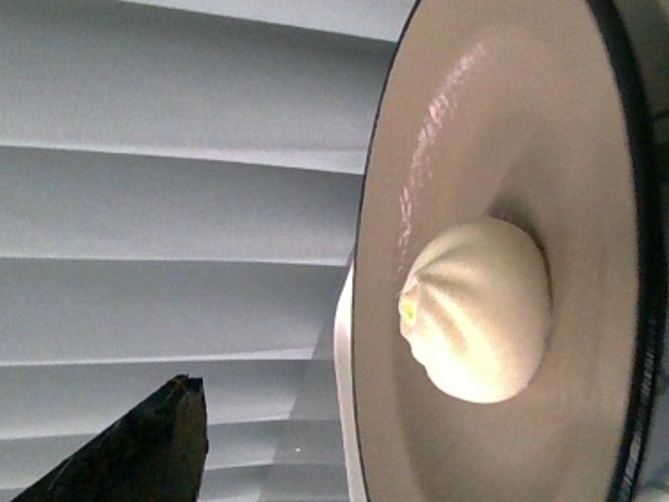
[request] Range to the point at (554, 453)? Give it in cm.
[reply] 19.2 centimetres
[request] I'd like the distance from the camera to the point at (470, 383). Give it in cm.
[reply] 20.7 centimetres
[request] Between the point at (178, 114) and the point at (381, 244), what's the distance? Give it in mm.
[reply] 182 millimetres
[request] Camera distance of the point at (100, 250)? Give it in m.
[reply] 0.534 metres
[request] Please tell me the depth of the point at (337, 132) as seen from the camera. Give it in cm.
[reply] 46.3 centimetres
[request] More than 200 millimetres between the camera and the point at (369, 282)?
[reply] Yes
